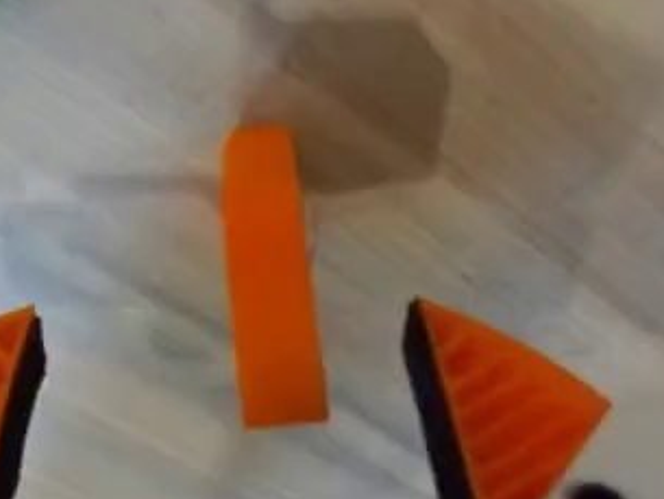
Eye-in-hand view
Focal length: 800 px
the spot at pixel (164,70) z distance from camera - 0.224 m
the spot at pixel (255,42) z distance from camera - 0.224 m
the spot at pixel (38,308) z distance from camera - 0.256 m
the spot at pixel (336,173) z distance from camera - 0.246 m
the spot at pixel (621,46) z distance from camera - 0.238 m
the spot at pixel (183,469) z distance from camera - 0.299 m
